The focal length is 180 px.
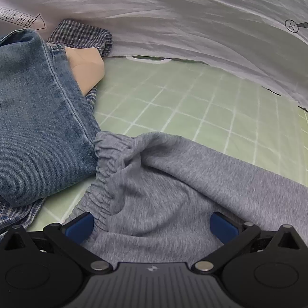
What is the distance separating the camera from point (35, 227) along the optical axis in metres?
0.14

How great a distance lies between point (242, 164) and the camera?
164 mm

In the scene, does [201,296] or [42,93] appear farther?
[42,93]

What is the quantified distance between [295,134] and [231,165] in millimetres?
167

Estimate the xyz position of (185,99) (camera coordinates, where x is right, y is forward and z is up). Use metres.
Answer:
(0.046, 0.251, 0.081)

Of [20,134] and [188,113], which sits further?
[188,113]

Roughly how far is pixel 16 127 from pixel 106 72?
0.698 feet

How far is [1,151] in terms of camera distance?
5.00 inches

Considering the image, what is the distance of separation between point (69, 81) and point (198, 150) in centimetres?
18.6

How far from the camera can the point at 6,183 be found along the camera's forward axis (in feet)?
0.40

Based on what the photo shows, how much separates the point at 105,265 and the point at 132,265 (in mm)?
11

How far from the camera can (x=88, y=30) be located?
31.7cm

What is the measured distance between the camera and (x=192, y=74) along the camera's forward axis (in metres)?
0.30

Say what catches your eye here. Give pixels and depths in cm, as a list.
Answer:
- grey sweatpants (175, 180): 15.7 cm
- green grid mat (175, 99): 25.0 cm
- beige garment (85, 69): 24.1 cm

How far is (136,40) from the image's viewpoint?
33.9 centimetres

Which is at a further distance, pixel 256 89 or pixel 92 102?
pixel 256 89

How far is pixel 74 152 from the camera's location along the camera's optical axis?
0.545 feet

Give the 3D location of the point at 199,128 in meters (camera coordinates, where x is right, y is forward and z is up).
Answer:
(0.056, 0.216, 0.033)
